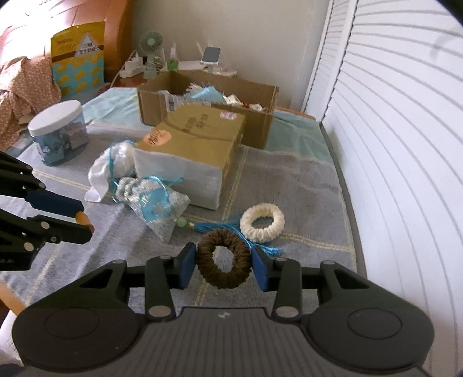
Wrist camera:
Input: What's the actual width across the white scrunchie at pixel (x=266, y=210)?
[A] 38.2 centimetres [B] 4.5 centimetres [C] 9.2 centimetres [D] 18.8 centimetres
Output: B
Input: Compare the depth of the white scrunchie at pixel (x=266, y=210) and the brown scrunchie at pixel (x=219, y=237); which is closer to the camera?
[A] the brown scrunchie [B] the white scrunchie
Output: A
